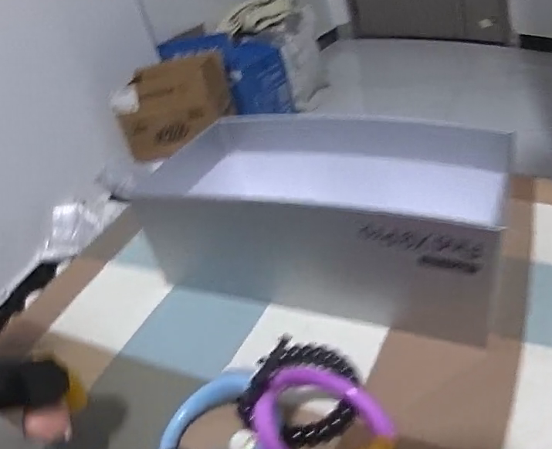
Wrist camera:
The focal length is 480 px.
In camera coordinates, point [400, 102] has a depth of 62.5 inches.
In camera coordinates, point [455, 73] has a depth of 70.9 inches.
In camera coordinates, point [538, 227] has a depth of 10.0 inches.
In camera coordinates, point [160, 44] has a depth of 54.0 inches.
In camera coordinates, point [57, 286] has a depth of 11.9 inches.
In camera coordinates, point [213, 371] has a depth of 8.3 inches.
